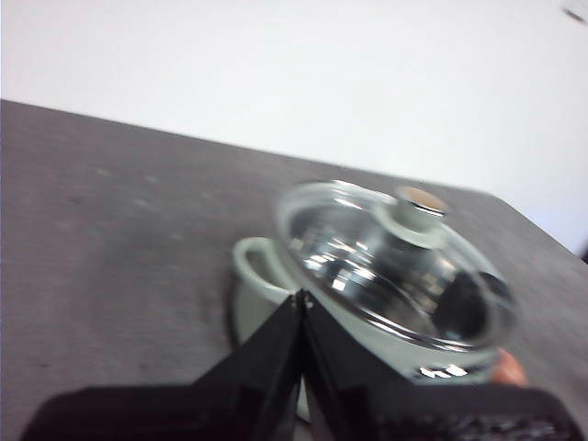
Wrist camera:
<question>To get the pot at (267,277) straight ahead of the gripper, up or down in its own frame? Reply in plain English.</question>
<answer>Shift down.</answer>
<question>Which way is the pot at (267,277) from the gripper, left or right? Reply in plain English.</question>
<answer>The pot at (267,277) lies to the gripper's left.</answer>
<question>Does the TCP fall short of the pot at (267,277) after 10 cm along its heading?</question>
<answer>yes</answer>
